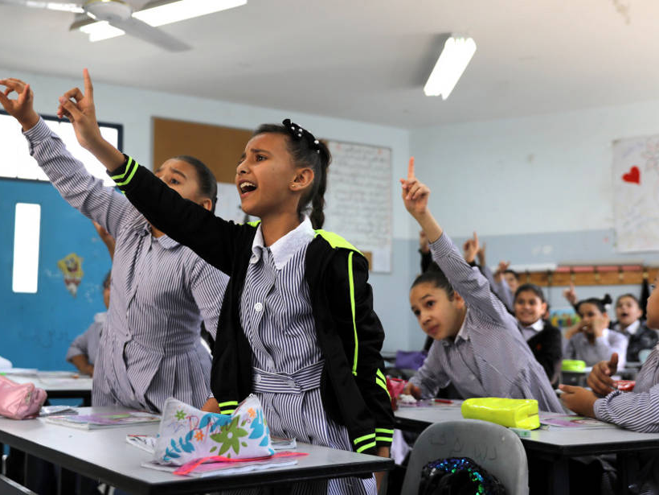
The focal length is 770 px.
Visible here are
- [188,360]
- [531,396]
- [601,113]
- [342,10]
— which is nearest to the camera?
[188,360]

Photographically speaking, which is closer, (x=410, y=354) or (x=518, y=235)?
(x=410, y=354)

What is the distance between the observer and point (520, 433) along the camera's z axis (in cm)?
204

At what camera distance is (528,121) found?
731 centimetres

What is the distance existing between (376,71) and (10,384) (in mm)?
4617

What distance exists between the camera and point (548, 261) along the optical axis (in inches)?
278

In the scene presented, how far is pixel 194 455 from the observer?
1256 millimetres

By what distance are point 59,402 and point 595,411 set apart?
4.68 m

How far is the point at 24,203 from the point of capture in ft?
20.2

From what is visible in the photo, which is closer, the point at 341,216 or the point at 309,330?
the point at 309,330

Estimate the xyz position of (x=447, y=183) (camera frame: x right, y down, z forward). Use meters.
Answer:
(1.18, -0.63, 7.69)

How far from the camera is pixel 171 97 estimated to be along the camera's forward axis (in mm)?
6809

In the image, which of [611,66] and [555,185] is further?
[555,185]

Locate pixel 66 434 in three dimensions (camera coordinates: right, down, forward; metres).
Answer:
(-0.57, 0.41, 1.68)

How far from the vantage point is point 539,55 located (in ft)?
18.6

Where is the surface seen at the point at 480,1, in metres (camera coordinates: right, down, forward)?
(0.91, -1.48, 4.62)

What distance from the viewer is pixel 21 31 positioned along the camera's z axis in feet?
17.2

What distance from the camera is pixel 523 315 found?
5125 millimetres

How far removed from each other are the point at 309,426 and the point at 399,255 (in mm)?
6327

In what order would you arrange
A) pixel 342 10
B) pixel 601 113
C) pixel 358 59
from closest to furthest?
pixel 342 10 → pixel 358 59 → pixel 601 113

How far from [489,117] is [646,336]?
251 centimetres

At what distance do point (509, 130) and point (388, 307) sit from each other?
2.10 meters

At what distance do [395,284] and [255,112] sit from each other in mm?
2217
